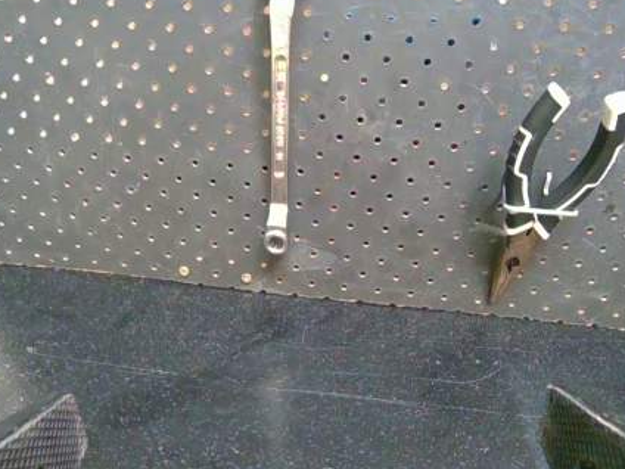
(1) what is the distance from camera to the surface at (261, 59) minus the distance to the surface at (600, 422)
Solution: 23.8 centimeters
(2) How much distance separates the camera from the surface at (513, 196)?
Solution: 30.5 centimeters
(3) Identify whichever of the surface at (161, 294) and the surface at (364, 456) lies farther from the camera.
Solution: the surface at (161, 294)
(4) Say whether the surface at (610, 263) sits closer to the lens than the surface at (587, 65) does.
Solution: no
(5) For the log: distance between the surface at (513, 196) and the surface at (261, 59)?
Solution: 18.5 centimeters
